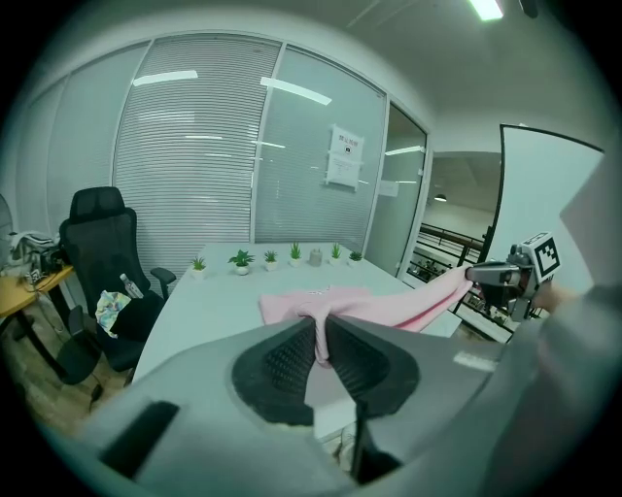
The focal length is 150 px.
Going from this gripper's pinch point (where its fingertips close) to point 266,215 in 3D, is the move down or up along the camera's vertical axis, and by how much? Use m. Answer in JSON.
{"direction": "up", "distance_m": 0.273}

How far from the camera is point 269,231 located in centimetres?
106.7

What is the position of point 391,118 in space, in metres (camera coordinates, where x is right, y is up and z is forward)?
(0.852, 1.432, 1.235)

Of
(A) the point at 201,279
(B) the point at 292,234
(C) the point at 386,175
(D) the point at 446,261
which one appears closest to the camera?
(A) the point at 201,279

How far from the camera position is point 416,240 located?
1.939 meters

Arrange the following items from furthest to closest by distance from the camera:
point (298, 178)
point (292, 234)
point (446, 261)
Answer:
point (446, 261), point (292, 234), point (298, 178)

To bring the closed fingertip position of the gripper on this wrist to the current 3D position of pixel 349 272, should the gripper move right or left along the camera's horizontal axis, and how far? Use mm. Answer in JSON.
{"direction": "right", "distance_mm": 169}

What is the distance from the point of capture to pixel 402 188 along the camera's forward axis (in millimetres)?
1714

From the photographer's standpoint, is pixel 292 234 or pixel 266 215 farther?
pixel 292 234

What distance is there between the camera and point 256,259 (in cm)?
74.5

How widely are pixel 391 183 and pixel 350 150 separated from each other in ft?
3.320

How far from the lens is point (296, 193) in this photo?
3.467ft

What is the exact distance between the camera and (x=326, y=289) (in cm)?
57.0

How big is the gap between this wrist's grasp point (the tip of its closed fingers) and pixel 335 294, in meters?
0.447

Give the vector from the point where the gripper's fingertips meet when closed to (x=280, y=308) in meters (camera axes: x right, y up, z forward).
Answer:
(-0.116, -0.140, 0.311)

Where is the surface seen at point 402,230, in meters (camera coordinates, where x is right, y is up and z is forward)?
(1.242, 0.211, 1.906)

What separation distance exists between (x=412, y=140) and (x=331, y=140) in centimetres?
132.8

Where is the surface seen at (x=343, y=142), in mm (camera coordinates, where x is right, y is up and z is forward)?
(228, 846, 1044)

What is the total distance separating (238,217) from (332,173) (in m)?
0.794

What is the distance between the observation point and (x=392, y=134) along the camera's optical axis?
4.378 feet

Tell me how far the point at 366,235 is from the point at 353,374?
151.4cm

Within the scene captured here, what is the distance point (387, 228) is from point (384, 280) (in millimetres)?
1342

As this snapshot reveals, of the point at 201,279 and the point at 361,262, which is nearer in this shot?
the point at 201,279

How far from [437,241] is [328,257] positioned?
2.029 m

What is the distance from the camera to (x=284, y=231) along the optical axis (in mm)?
1113

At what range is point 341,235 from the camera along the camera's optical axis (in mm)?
1356

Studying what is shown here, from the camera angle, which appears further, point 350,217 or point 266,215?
point 350,217
